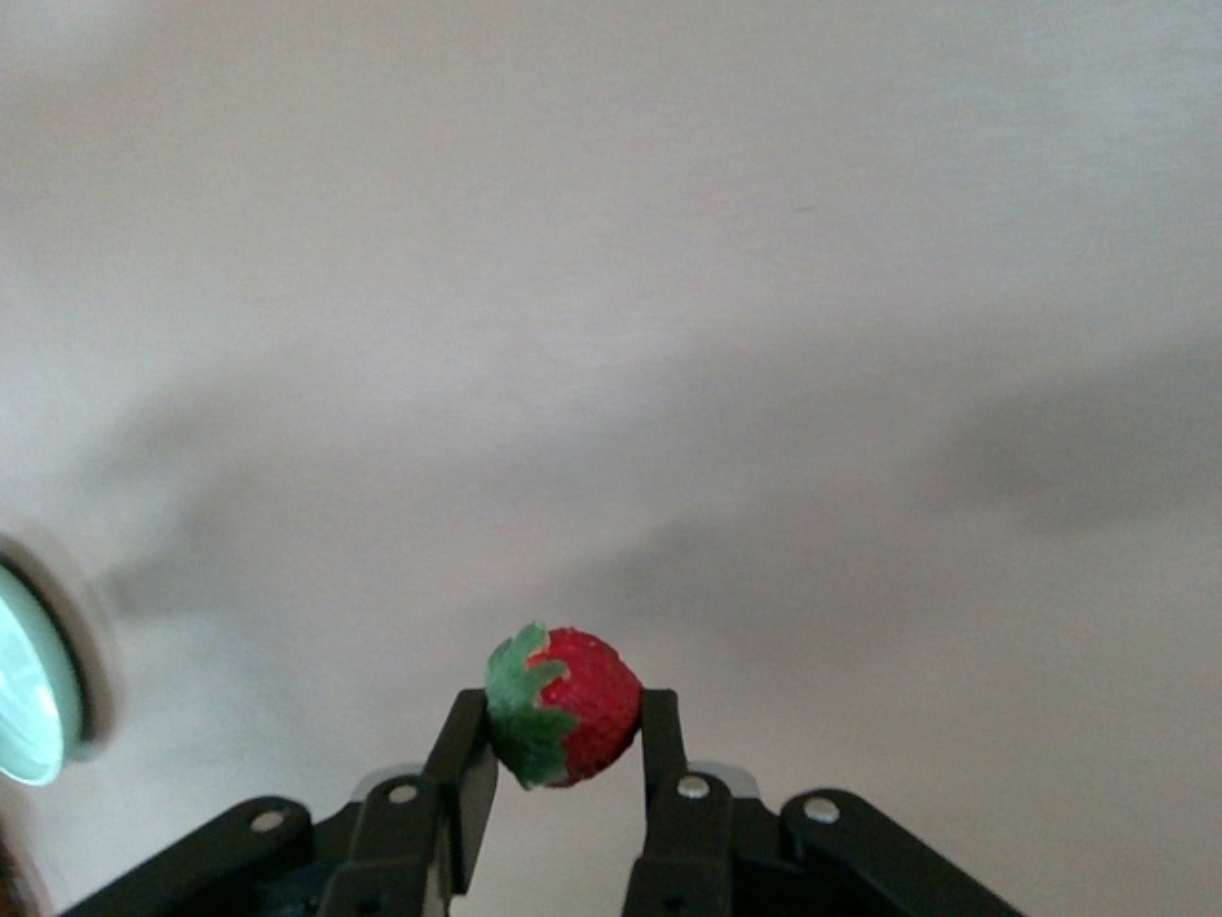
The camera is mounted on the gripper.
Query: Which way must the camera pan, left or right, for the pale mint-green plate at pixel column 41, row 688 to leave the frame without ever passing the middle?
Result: right
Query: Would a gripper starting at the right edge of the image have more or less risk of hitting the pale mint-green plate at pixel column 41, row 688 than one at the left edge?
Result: less
